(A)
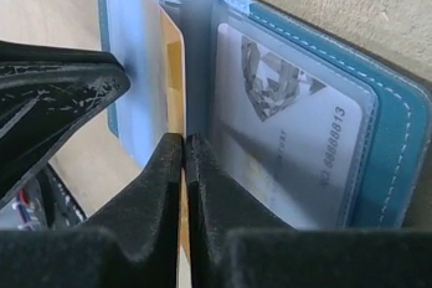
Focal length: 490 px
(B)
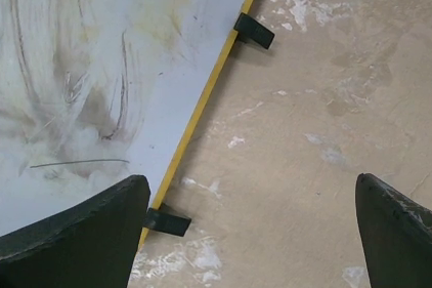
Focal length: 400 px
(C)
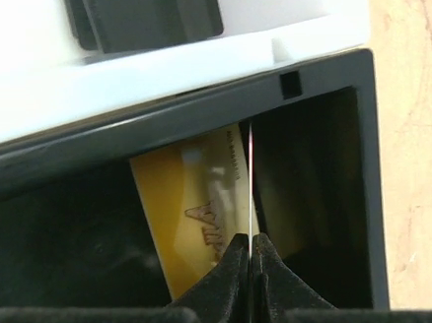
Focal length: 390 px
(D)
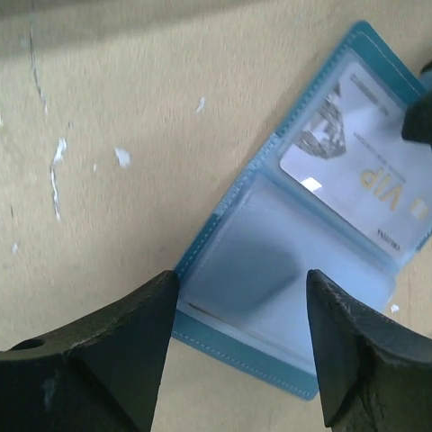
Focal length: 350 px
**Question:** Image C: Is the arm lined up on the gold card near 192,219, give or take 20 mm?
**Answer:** No.

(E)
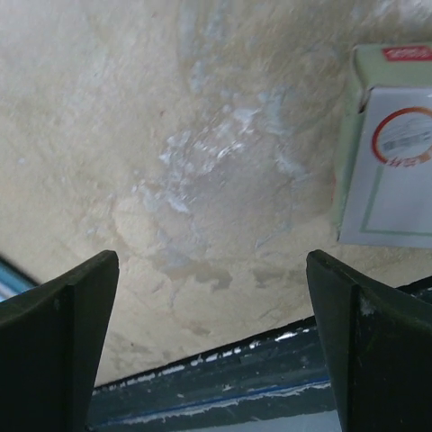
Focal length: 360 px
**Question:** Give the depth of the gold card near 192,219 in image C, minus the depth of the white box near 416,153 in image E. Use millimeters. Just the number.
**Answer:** 94

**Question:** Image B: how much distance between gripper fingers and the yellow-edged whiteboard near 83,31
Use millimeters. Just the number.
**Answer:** 156

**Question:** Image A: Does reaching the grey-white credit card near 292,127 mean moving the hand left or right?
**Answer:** right

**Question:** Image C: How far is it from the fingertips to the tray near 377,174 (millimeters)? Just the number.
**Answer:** 53

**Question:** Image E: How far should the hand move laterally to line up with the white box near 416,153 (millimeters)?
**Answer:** right by 54

